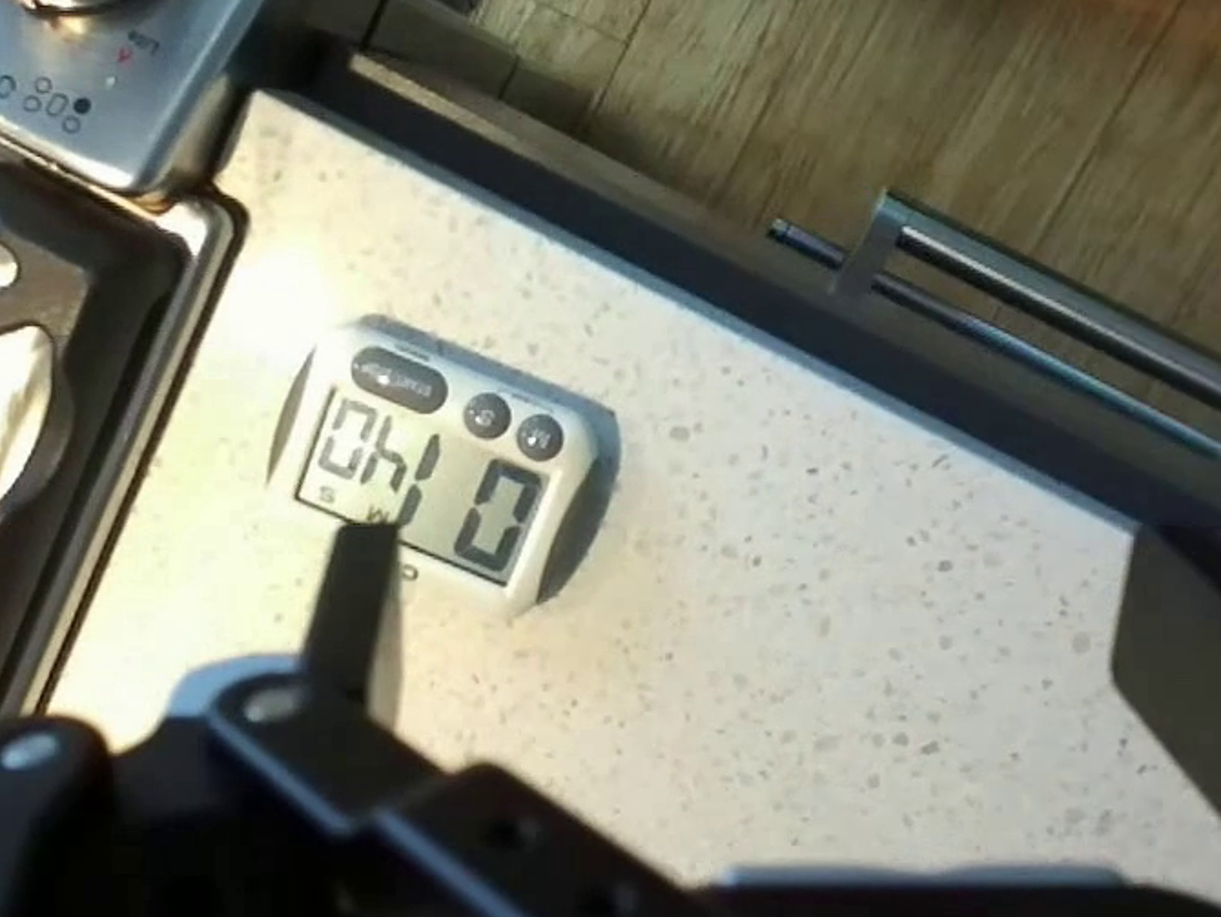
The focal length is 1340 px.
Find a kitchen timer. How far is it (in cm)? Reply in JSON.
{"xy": [441, 469], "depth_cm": 35.1}
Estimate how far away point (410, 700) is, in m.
0.382
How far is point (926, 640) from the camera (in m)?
0.356
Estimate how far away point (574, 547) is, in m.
0.364
